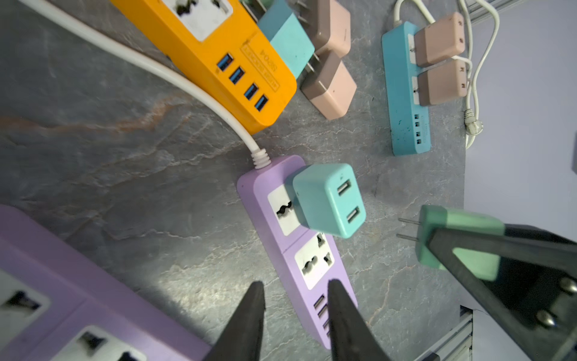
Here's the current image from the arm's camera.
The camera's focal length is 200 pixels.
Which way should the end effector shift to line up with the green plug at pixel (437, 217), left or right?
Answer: right
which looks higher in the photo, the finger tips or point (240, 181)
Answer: Point (240, 181)
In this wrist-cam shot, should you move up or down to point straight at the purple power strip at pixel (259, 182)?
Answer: up
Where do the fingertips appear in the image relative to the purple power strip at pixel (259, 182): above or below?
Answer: Below
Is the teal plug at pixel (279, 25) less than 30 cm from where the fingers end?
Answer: Yes
